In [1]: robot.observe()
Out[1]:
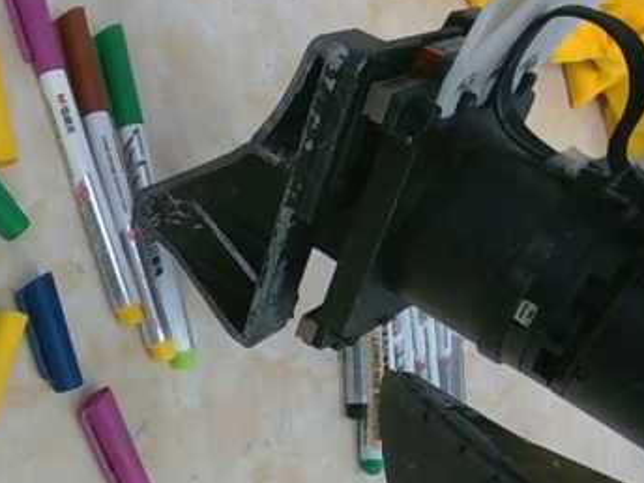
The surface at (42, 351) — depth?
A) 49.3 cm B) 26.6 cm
B
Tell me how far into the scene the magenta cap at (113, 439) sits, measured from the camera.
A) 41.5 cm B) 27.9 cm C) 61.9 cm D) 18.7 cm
B
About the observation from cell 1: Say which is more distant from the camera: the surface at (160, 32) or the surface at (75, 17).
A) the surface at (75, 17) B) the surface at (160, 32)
B
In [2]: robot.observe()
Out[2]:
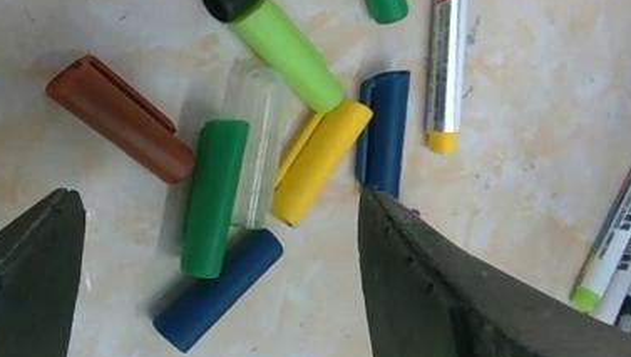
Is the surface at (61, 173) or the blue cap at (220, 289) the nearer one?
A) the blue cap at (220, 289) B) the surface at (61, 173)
B
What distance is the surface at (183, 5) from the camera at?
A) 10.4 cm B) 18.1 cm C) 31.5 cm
B
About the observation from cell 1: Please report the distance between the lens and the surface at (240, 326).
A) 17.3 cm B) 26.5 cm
B
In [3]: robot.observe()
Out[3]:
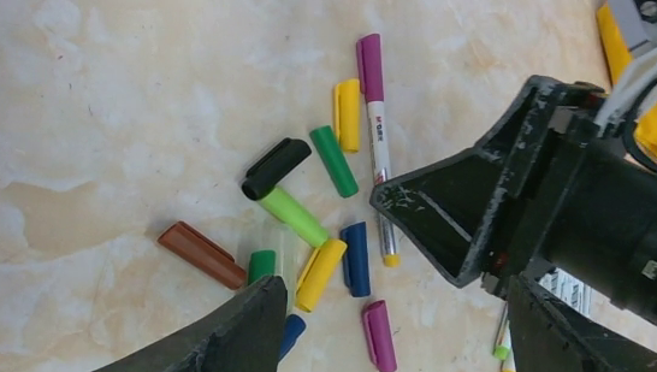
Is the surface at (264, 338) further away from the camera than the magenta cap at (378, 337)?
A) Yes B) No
B
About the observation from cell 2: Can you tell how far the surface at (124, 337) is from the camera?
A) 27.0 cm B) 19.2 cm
B
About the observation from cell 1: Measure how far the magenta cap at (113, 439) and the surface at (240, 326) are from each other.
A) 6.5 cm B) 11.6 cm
A
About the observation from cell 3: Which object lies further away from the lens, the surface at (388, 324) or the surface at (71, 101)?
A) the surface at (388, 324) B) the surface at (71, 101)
A
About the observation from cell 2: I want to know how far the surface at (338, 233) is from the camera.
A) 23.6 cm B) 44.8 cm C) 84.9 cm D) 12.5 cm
A
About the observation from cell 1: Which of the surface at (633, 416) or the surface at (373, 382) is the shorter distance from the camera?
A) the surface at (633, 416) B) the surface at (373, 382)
A
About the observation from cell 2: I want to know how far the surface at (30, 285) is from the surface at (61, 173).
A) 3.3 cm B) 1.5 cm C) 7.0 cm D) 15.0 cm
C
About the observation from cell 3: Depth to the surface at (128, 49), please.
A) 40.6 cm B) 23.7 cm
B
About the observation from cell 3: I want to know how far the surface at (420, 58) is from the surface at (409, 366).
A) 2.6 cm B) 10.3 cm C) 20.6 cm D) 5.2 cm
C
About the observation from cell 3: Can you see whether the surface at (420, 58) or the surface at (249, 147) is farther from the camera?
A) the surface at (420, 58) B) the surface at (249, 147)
A
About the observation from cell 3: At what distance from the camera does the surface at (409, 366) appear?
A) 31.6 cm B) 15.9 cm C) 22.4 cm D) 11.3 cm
A
